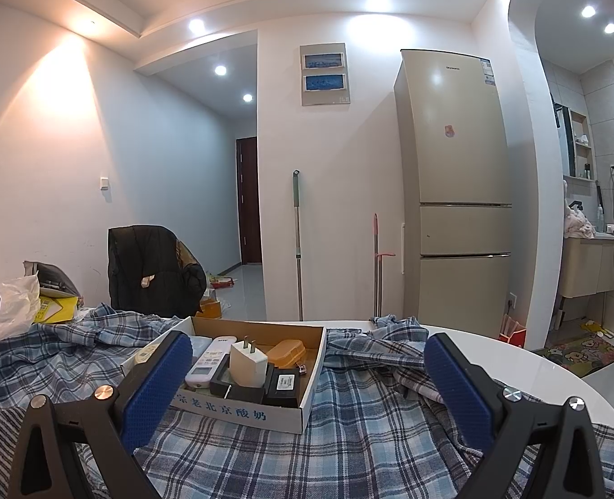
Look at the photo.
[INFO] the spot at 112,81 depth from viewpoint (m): 1.60
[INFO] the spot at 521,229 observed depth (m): 1.32
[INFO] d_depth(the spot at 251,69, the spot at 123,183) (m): 0.49
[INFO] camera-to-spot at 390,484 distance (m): 0.16
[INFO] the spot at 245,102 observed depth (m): 3.47
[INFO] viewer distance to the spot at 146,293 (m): 1.42
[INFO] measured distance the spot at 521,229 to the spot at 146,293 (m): 2.30
